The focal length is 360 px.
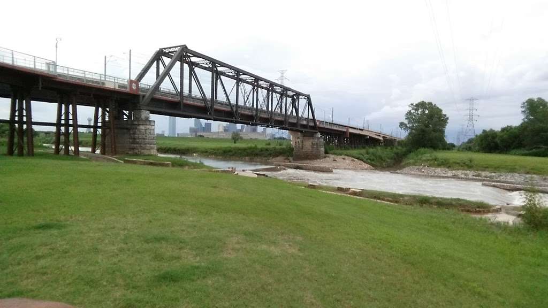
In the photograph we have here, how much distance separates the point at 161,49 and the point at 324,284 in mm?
47599

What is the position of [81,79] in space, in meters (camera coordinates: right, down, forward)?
(-17.25, -6.63, 32.44)

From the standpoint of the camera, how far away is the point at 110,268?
602cm

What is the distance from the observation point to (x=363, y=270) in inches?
311

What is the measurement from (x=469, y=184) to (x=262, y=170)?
2957 centimetres

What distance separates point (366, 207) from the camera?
1795 centimetres

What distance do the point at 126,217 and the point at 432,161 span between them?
72.1 meters

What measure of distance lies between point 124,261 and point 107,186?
746 centimetres

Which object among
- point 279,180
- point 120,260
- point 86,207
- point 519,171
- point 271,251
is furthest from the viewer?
point 519,171

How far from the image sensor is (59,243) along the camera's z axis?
272 inches

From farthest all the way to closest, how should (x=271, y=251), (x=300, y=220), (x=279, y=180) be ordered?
(x=279, y=180) > (x=300, y=220) > (x=271, y=251)

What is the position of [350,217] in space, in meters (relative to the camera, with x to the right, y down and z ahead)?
(2.93, 2.44, 13.85)

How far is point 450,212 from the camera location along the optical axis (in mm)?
23344

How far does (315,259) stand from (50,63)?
30.2m

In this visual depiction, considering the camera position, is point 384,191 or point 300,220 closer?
point 300,220

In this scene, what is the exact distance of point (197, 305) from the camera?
5.33m

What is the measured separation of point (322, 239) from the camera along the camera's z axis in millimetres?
9805

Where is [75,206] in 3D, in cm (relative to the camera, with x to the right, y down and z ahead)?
(-536, 143, 981)

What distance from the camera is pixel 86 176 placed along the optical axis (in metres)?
14.9

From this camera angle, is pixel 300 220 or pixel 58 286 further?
pixel 300 220

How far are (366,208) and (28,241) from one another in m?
14.1

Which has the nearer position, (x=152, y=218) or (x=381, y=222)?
(x=152, y=218)

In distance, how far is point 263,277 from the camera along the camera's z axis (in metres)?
6.63
